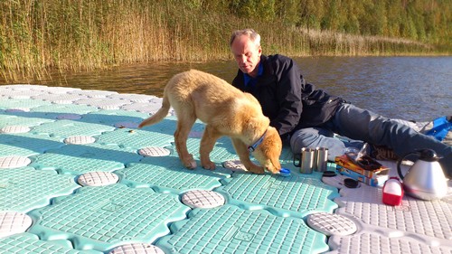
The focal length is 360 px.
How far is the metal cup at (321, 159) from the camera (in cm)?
297.5
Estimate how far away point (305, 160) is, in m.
2.92
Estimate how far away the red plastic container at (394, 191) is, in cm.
234.2
